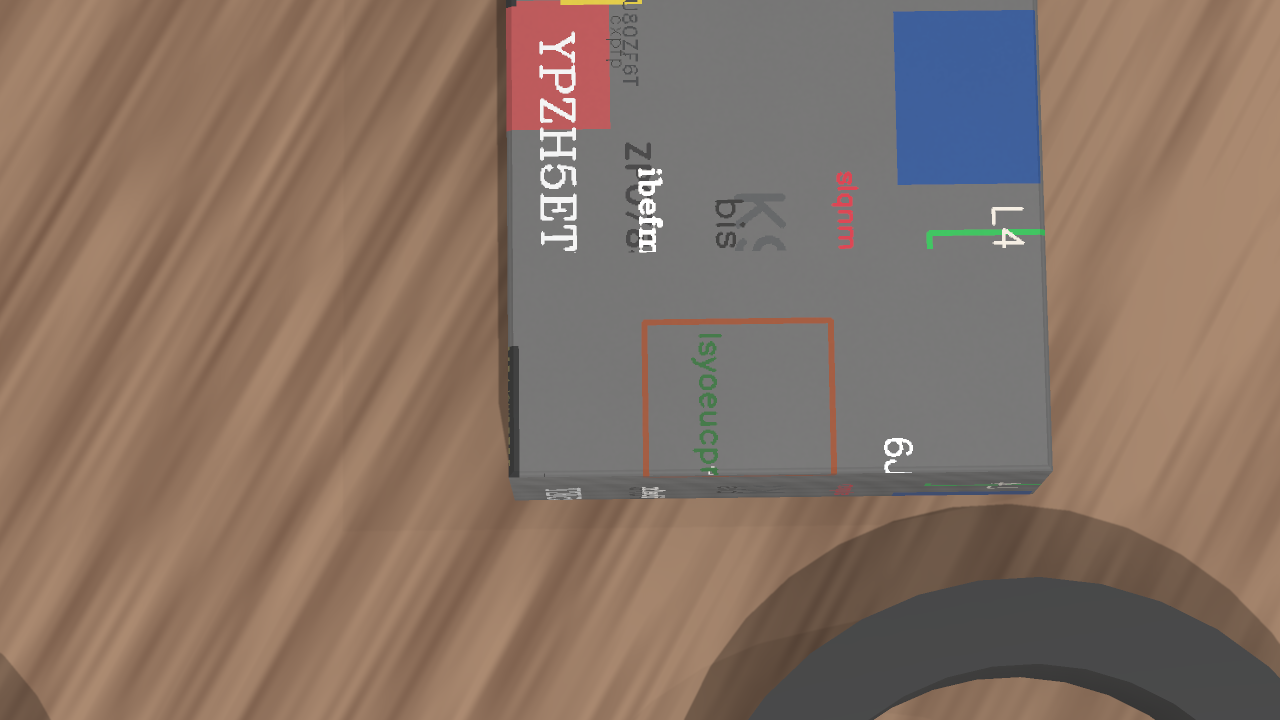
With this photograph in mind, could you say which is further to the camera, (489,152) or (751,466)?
(489,152)

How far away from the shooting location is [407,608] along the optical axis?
19.86 inches

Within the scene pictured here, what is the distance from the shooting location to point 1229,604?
0.505m

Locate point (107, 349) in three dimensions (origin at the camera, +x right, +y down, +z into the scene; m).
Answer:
(-0.080, -0.002, 0.511)

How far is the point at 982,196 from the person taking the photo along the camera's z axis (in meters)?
0.488

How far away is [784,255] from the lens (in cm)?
48.6

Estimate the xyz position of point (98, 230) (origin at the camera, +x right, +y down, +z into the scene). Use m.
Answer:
(-0.082, -0.020, 0.514)

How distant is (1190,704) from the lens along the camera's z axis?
478 mm

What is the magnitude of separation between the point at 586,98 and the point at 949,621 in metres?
0.091

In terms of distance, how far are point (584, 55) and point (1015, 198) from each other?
0.065m

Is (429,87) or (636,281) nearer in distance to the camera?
(636,281)

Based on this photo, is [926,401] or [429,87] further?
[429,87]

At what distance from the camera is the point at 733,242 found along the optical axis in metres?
0.487

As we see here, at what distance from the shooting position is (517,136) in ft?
1.605

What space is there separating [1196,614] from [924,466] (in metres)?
0.053

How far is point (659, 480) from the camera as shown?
0.487 metres

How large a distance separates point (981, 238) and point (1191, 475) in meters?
0.053

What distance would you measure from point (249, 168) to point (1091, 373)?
0.430ft

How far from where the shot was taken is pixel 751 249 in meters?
0.487

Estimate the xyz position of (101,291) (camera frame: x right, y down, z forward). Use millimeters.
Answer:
(-81, -10, 513)

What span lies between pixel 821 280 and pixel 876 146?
0.021m
